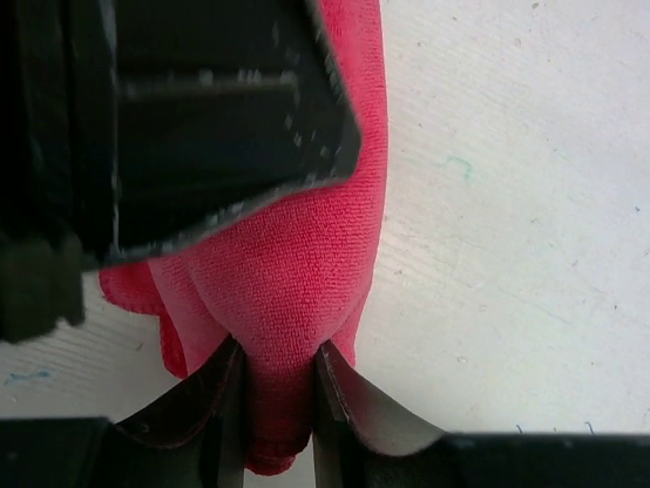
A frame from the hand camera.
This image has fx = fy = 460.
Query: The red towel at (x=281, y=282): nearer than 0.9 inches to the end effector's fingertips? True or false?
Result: false
